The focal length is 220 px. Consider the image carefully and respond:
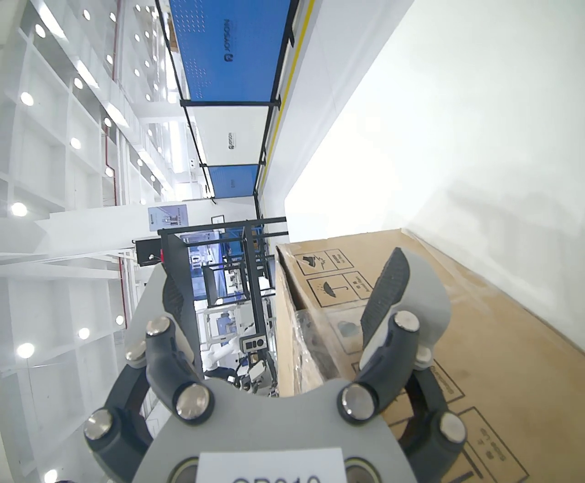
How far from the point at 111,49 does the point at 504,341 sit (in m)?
6.350

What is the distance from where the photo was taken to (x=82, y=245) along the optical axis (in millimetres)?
3340

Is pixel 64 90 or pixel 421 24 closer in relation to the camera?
pixel 421 24

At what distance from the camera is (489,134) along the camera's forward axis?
157mm

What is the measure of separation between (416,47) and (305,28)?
1.927m

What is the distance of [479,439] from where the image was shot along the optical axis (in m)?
0.099

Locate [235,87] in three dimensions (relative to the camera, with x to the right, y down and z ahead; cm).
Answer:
(-49.6, -159.6, 216.5)

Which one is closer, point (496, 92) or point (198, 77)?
point (496, 92)

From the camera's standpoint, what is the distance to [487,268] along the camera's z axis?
177 mm

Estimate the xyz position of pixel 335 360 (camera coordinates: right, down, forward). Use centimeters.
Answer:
(2.9, 6.7, 12.7)

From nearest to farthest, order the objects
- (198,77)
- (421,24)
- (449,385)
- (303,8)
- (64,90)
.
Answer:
1. (449,385)
2. (421,24)
3. (303,8)
4. (198,77)
5. (64,90)

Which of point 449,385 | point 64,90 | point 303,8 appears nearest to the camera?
point 449,385

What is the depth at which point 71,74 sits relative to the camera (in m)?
3.333

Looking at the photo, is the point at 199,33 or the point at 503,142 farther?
the point at 199,33

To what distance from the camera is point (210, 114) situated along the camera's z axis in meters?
2.504

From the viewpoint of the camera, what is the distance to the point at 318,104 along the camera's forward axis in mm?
1552

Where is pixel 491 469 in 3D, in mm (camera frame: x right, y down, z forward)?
(96, 104, 89)

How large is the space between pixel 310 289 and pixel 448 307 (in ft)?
0.357

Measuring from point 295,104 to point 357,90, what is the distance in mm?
1985

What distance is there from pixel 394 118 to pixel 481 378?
0.858ft

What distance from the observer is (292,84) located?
1951 millimetres

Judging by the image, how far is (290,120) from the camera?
2159 millimetres

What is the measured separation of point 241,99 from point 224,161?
46.65 inches
